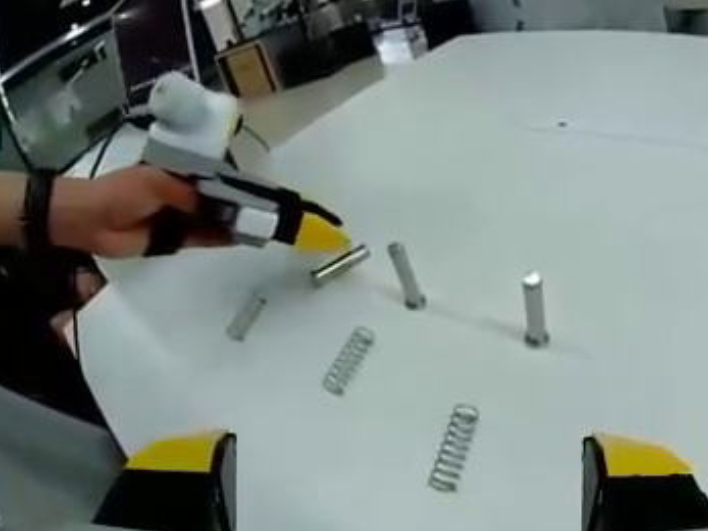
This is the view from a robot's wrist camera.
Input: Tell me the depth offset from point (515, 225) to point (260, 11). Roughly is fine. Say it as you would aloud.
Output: four hundred thirty-nine centimetres
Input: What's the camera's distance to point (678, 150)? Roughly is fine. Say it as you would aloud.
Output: thirty-seven centimetres
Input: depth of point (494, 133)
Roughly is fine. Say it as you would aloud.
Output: fifty-three centimetres
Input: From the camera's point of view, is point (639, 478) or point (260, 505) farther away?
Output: point (260, 505)
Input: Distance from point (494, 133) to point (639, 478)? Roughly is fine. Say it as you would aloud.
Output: fifty-three centimetres
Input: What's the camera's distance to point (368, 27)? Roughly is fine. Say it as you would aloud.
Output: four hundred eighty-one centimetres
